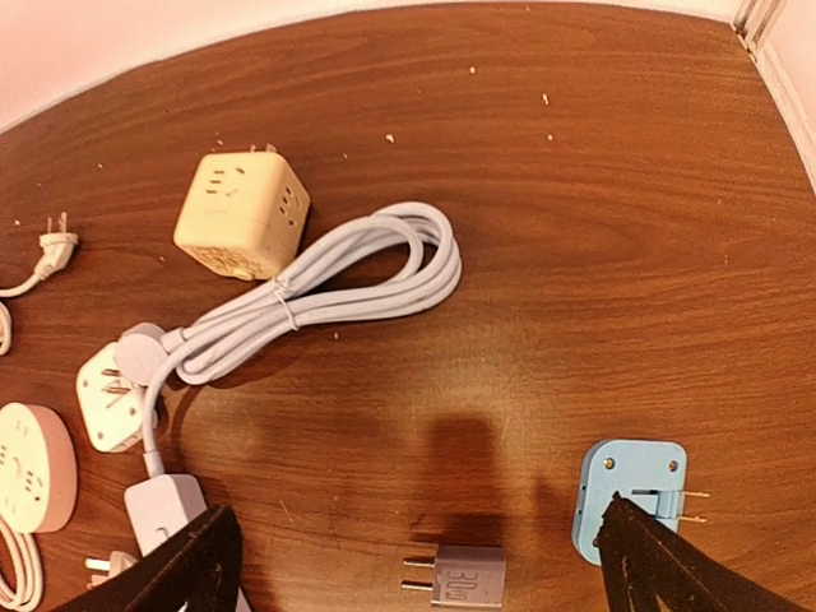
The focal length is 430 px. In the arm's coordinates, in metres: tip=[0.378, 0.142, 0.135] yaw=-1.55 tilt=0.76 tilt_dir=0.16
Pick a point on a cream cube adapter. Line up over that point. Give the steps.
Cream cube adapter: at (245, 211)
Spot straight below the gripper: (453, 489)
Error right in the image ≈ -0.095 m
Error up in the image ≈ 0.134 m
Image right, in the arm's axes = (cos(yaw), sin(yaw)) = (cos(-1.55), sin(-1.55)) = (0.021, -1.000)
Image up, in the arm's axes = (-sin(yaw), cos(yaw)) = (1.000, 0.021)
Move = error right × image right + error up × image up = -0.095 × (0.021, -1.000) + 0.134 × (1.000, 0.021) = (0.132, 0.098) m
Target = tip + move = (0.378, 0.142) + (0.132, 0.098) = (0.510, 0.240) m
Length of the move = √(0.132² + 0.098²) = 0.164 m
Already lined up (within 0.02 m)? 0.164 ≥ 0.02, so no
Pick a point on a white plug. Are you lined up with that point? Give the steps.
White plug: at (111, 404)
Spot straight below the gripper: (453, 489)
Error right in the image ≈ -0.214 m
Error up in the image ≈ 0.037 m
Image right, in the arm's axes = (cos(yaw), sin(yaw)) = (cos(-1.55), sin(-1.55)) = (0.021, -1.000)
Image up, in the arm's axes = (-sin(yaw), cos(yaw)) = (1.000, 0.021)
Move = error right × image right + error up × image up = -0.214 × (0.021, -1.000) + 0.037 × (1.000, 0.021) = (0.033, 0.215) m
Target = tip + move = (0.378, 0.142) + (0.033, 0.215) = (0.411, 0.357) m
Length of the move = √(0.033² + 0.215²) = 0.218 m
Lined up (within 0.02 m)? 0.218 ≥ 0.02, so no
